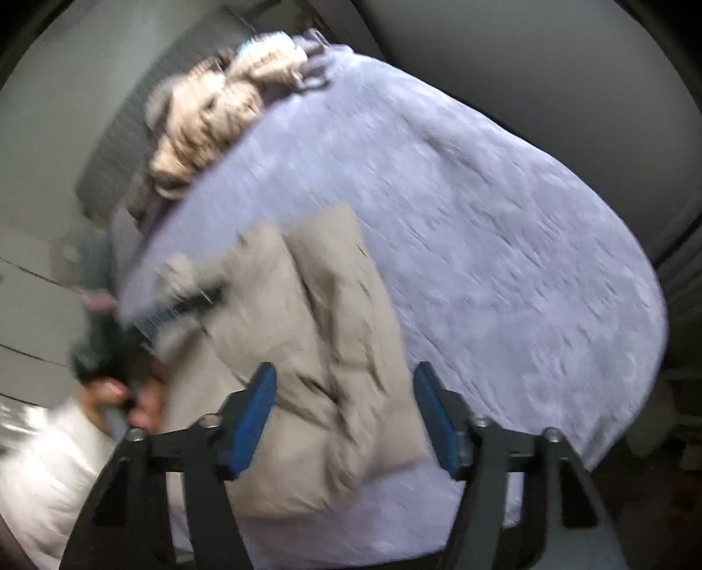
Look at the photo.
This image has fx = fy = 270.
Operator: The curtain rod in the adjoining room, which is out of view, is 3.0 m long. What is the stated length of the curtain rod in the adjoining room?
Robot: The curtain rod in the adjoining room is stated to be 3.0 m long.
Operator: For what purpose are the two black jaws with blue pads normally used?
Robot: They are normally used to grasp and hold objects.
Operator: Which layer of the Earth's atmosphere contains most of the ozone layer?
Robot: The stratosphere
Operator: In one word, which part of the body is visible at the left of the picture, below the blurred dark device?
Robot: Hand
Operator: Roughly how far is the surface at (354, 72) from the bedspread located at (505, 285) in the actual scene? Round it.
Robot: Around 0.42 meters, point to point.
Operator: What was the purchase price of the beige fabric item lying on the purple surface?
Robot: The price of the beige fabric item cannot be determined from the photo.
